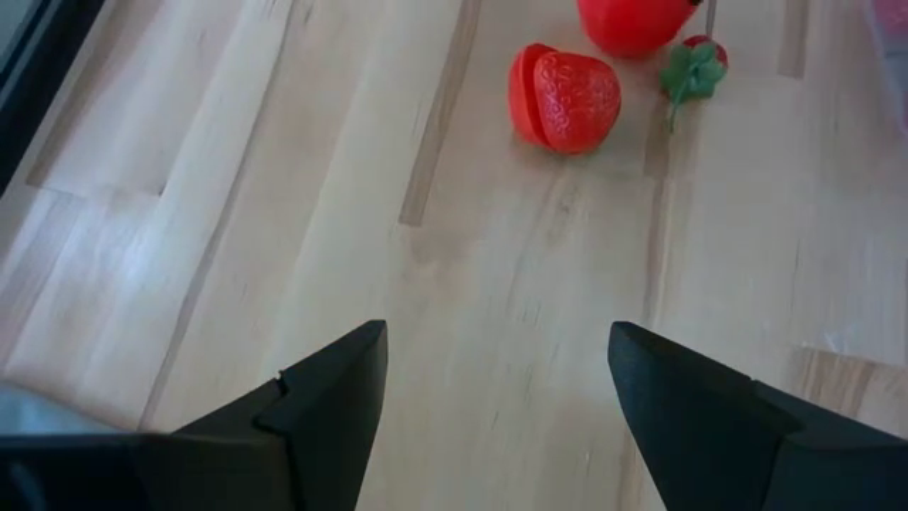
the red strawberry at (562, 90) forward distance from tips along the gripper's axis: 4.2 in
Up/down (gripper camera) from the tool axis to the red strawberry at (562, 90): up
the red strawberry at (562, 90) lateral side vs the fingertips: right
